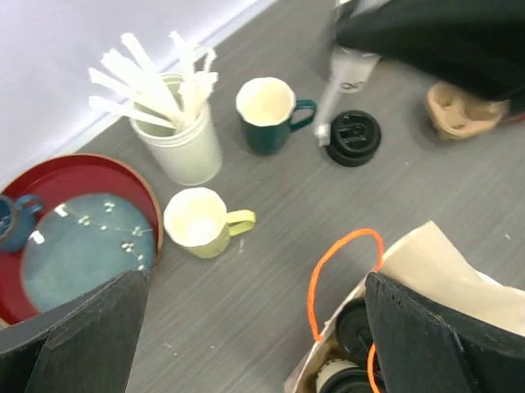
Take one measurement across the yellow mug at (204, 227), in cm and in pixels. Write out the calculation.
Physical size ≈ 8.2 cm
Edge pixels: (191, 252), (220, 197)
Apparent size = √((220 - 191)² + (252 - 197)²) = 62 px
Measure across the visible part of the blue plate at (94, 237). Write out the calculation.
Physical size ≈ 20.6 cm
Edge pixels: (22, 269), (147, 220)
Apparent size = √((147 - 22)² + (269 - 220)²) = 134 px
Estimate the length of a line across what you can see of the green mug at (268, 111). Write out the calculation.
Physical size ≈ 9.3 cm
Edge pixels: (244, 133), (291, 91)
Apparent size = √((291 - 244)² + (133 - 91)²) = 63 px
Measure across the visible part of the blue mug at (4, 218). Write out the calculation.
Physical size ≈ 8.6 cm
Edge pixels: (4, 196), (4, 252)
Apparent size = 252 - 196 = 56 px
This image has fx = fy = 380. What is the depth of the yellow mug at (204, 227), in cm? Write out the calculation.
Distance from the camera = focal length · physical size / apparent size = 380 · 8.2 / 62 = 50.3 cm
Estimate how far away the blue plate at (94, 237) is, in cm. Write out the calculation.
Distance from the camera = focal length · physical size / apparent size = 380 · 20.6 / 134 = 58.4 cm
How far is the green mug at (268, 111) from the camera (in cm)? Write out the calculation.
Distance from the camera = focal length · physical size / apparent size = 380 · 9.3 / 63 = 56.1 cm
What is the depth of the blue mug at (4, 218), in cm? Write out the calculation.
Distance from the camera = focal length · physical size / apparent size = 380 · 8.6 / 56 = 58.4 cm
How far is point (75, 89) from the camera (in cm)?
62.3
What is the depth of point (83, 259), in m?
0.590
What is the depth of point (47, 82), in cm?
57.9
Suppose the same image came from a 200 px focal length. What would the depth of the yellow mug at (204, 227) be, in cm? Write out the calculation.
Distance from the camera = focal length · physical size / apparent size = 200 · 8.2 / 62 = 26.5 cm
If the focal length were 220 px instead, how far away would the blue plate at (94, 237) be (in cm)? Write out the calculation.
Distance from the camera = focal length · physical size / apparent size = 220 · 20.6 / 134 = 33.8 cm
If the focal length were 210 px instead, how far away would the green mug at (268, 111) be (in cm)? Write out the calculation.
Distance from the camera = focal length · physical size / apparent size = 210 · 9.3 / 63 = 31.0 cm
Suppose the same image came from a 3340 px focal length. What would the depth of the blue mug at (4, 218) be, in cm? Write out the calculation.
Distance from the camera = focal length · physical size / apparent size = 3340 · 8.6 / 56 = 512.9 cm
